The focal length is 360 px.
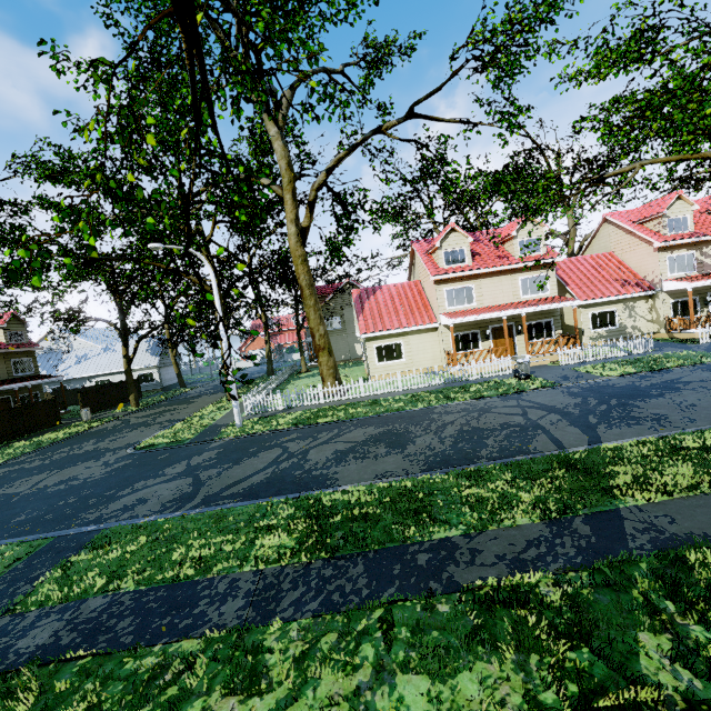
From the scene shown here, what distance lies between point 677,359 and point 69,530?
81.3 feet

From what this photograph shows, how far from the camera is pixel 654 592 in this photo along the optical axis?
14.5 ft

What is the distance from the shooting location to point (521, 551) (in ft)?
18.1

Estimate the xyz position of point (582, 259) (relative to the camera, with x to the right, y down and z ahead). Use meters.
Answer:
(17.25, -7.30, 27.00)

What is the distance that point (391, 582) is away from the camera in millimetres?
5281

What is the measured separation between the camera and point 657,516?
5.89 meters

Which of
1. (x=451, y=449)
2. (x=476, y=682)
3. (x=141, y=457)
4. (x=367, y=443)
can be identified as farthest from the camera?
(x=141, y=457)

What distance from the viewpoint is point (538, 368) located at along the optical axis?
67.4ft

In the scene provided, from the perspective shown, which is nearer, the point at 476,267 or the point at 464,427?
the point at 464,427

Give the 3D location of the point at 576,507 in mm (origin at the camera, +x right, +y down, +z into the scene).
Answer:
(4020, 2764, 6480)

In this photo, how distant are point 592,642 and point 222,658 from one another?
14.1ft

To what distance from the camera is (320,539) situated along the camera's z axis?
6578 mm

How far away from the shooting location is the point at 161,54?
19.9 metres

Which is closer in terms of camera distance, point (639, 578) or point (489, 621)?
point (489, 621)

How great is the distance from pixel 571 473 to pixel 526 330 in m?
15.6

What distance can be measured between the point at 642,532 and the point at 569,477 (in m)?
2.04

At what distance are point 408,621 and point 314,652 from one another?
1.19m

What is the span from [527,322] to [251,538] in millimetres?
21997

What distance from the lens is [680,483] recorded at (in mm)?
6746

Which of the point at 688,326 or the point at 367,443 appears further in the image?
the point at 688,326

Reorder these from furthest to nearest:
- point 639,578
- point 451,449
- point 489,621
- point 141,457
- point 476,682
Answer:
point 141,457 → point 451,449 → point 639,578 → point 489,621 → point 476,682

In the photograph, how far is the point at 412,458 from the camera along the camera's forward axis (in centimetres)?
1028

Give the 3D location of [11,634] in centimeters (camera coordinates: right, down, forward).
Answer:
(-525, 426, 543)
